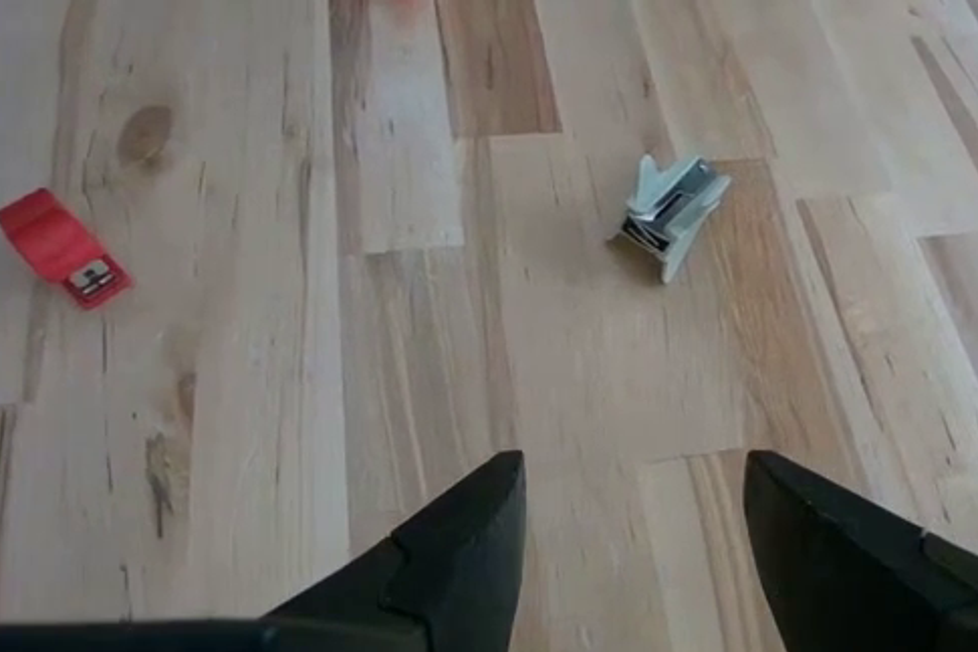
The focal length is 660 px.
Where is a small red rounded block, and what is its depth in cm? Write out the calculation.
Location: (57, 245)
Edges: (37, 274), (83, 228)
Size in the image = √((83 - 37)² + (274 - 228)²) = 65 px
Real size ≈ 1.8 cm
Depth = focal length · real size / size in the image = 660 · 1.8 / 65 = 18.3 cm
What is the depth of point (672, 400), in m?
0.220
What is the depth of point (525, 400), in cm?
21.3
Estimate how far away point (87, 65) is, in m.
0.245
